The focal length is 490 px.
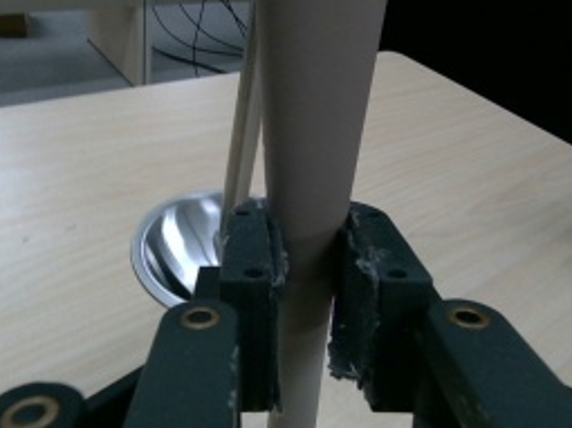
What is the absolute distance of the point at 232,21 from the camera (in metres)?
2.056

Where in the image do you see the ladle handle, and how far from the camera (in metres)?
(319, 140), 0.080 metres

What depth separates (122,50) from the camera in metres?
1.607

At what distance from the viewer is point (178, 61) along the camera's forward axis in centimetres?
177.0

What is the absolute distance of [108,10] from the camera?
5.244 ft

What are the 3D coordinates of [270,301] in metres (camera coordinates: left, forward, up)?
(0.003, 0.077, -0.014)

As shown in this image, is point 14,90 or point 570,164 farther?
point 14,90

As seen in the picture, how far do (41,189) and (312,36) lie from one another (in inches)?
14.91

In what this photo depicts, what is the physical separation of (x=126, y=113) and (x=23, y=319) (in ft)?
0.861

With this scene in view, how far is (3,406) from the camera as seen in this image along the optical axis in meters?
0.055

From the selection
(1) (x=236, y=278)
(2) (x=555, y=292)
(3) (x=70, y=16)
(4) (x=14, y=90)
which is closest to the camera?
(1) (x=236, y=278)

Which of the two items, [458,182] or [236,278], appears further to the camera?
[458,182]

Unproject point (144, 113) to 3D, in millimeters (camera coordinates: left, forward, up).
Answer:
(148, 502, 106)

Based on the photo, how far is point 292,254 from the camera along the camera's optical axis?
98 millimetres

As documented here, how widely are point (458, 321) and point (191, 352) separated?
1.49 inches

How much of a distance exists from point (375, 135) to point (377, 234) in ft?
1.555

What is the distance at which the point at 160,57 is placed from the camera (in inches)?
69.58

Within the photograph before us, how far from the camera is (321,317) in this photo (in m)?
0.117
